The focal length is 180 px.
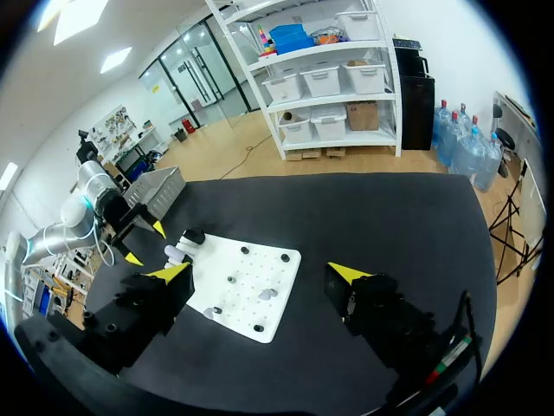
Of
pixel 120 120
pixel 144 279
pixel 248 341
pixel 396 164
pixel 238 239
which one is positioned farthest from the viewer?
pixel 120 120

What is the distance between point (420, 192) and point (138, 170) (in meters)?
4.316

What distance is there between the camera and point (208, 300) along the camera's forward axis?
283mm

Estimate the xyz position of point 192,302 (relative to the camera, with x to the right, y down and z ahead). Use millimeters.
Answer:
(-139, 189, 290)

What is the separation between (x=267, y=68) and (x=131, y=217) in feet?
6.147

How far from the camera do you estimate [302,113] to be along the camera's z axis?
148.5 cm

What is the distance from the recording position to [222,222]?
414mm

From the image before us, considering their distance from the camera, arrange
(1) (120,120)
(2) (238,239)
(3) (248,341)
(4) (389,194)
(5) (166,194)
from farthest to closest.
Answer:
(1) (120,120) → (5) (166,194) → (2) (238,239) → (4) (389,194) → (3) (248,341)

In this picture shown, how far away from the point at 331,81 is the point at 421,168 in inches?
40.38

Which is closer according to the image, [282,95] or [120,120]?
[282,95]

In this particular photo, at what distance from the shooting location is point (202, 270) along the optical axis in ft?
1.091

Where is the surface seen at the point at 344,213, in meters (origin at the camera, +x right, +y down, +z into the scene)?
(0.142, 0.020, 0.307)

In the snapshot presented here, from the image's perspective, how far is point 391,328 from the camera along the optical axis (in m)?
0.041

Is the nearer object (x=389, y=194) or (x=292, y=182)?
(x=389, y=194)

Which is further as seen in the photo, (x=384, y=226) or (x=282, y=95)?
(x=282, y=95)

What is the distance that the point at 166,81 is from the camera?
3216 millimetres

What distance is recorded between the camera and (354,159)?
148.2cm

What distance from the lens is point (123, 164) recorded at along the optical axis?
2.990 meters

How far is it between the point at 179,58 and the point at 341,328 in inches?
185.24

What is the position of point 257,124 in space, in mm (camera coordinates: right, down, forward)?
(-140, -1286, 2833)

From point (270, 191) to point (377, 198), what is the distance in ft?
0.777

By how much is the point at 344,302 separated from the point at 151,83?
17.574ft

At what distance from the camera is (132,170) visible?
3090mm
